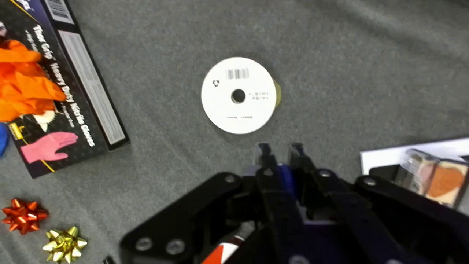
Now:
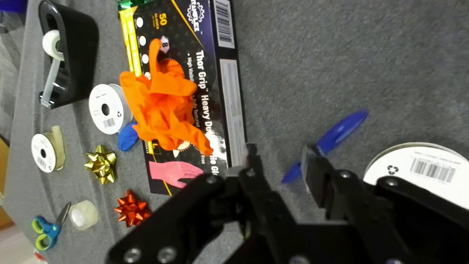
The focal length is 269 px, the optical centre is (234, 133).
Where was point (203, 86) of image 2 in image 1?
[50, 56]
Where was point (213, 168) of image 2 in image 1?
[83, 127]
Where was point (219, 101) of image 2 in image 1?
[70, 68]
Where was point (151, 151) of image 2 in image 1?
[19, 136]
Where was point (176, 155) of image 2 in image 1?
[45, 129]
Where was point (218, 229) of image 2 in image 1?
on the gripper
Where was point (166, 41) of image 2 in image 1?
[1, 24]
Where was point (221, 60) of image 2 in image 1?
[60, 31]
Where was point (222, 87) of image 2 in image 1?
[68, 54]
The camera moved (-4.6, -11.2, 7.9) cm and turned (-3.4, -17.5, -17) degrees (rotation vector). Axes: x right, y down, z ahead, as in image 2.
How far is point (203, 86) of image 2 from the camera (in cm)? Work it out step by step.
Match in image 1: (50, 56)
Lens distortion: small
With the camera's turn undone = (50, 56) rotated by (3.4, 17.5, 17) degrees = (177, 15)
Shift in y = 15 - 86 = -71 px
Pixels from centre = 15 - 133 = -118 px
Depth = (focal length × move down - pixels from centre × move ahead) / shift = (269 × (-11.2) - (-118) × 7.9) / (-71) = (-3012.8 - (-932.2)) / (-71) = -2080.6 / (-71) = 29.3 cm
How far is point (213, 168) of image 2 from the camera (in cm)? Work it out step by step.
Match in image 1: (83, 127)
Lens distortion: small
With the camera's turn undone = (83, 127) rotated by (3.4, 17.5, 17) degrees = (186, 84)
Shift in y = 84 - 168 = -84 px
Pixels from centre = 84 - 133 = -49 px
Depth = (focal length × move down - pixels from centre × move ahead) / shift = (269 × (-11.2) - (-49) × 7.9) / (-84) = (-3012.8 - (-387.1)) / (-84) = -2625.7 / (-84) = 31.3 cm
